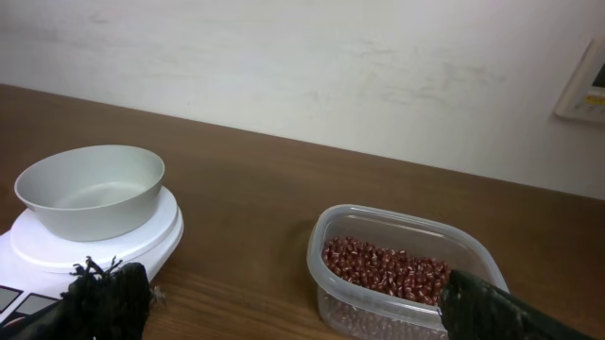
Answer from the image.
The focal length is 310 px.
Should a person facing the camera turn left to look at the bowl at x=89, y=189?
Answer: no
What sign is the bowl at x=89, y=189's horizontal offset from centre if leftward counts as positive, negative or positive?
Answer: positive
